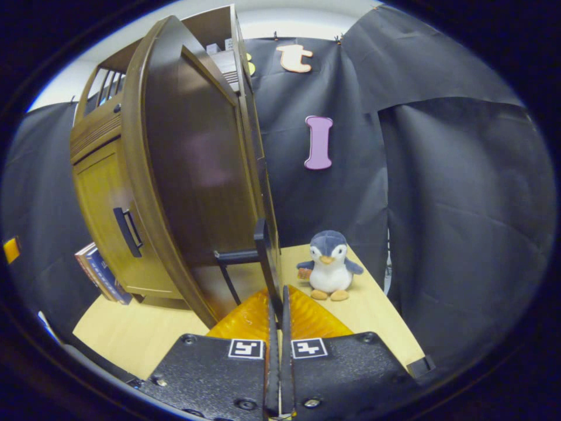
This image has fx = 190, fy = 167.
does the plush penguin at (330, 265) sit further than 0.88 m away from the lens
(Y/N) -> N.
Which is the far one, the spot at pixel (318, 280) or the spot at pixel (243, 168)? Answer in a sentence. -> Between the spot at pixel (318, 280) and the spot at pixel (243, 168), the greater distance from the camera belongs to the spot at pixel (318, 280).
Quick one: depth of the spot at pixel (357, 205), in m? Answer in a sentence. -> The camera is separated from the spot at pixel (357, 205) by 1.006 m.
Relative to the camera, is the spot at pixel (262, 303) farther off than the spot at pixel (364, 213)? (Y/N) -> N.
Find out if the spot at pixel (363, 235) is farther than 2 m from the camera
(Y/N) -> N.
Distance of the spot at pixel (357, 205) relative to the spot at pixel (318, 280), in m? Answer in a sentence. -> The spot at pixel (357, 205) lies at a distance from the spot at pixel (318, 280) of about 0.646 m.
